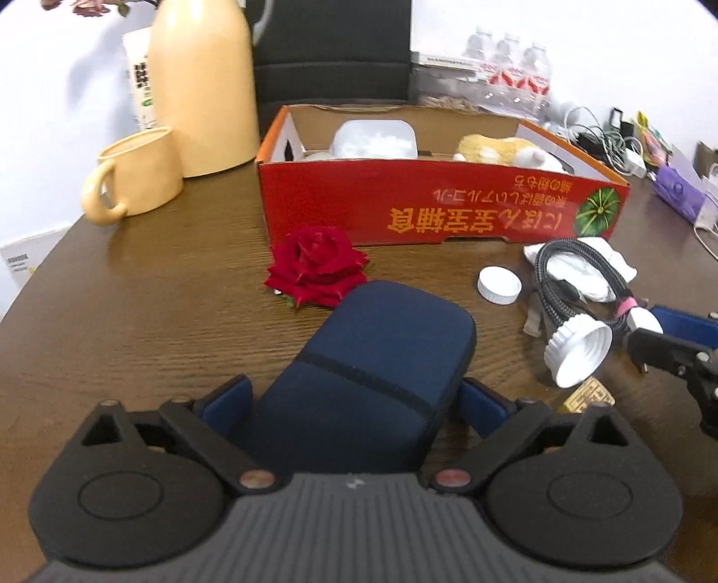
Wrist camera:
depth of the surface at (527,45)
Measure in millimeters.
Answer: It's 460 mm away.
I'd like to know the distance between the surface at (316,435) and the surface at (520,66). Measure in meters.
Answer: 0.701 m or so.
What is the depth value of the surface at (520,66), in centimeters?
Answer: Roughly 47.5 cm.
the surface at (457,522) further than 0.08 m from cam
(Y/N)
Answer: N
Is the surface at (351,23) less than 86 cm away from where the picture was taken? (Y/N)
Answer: Y
